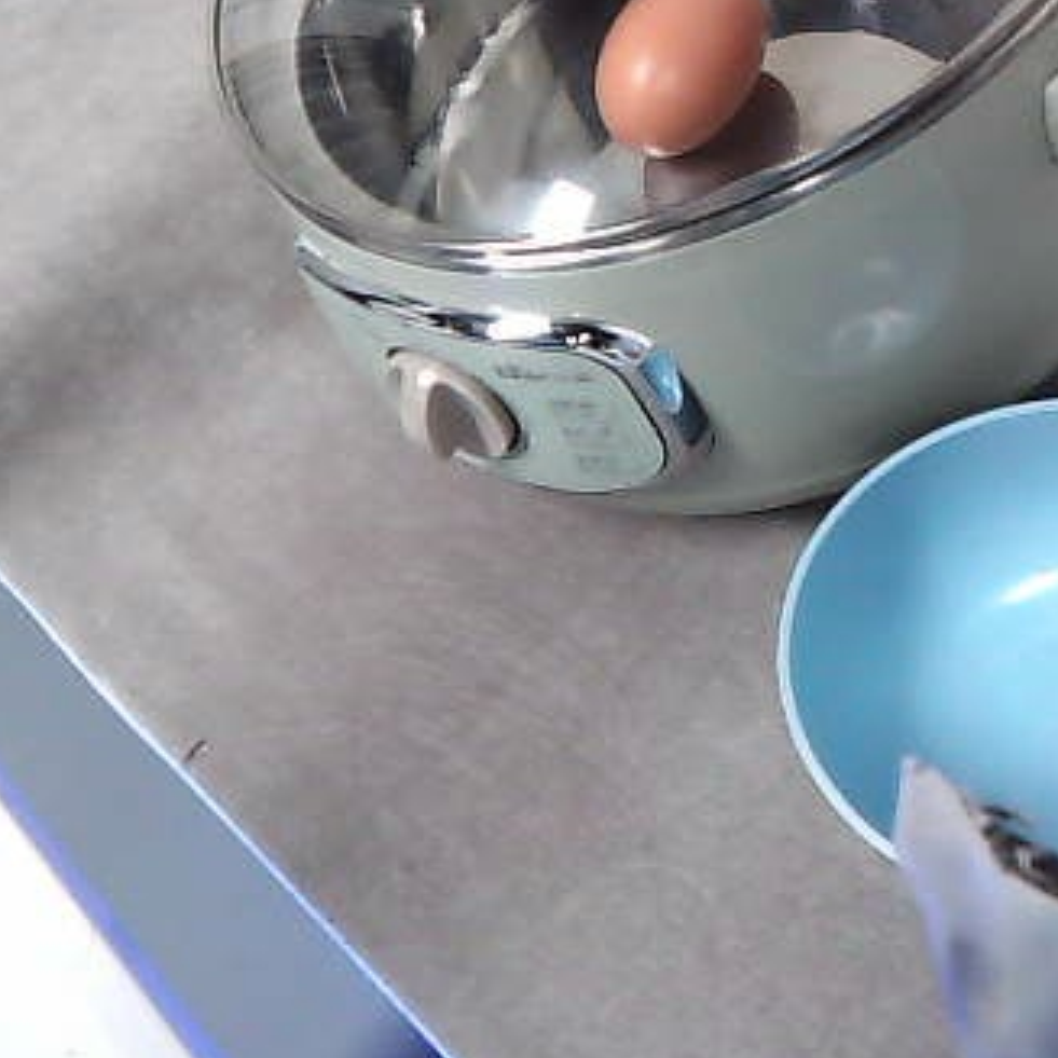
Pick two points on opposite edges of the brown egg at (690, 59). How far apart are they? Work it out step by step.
Actual span ≈ 4.1 cm
Endpoints: (617, 23), (750, 89)
Span in pixels = √((750 − 617)² + (89 − 23)²) = 148 px
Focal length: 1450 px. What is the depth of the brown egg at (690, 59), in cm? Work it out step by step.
Depth = focal length × actual span / span in pixels = 1450 × 4.1 / 148 = 40.2 cm
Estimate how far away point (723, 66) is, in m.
0.399
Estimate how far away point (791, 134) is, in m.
0.436
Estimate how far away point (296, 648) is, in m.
0.468
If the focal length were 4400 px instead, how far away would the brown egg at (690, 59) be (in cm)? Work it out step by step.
Depth = focal length × actual span / span in pixels = 4400 × 4.1 / 148 = 121.9 cm
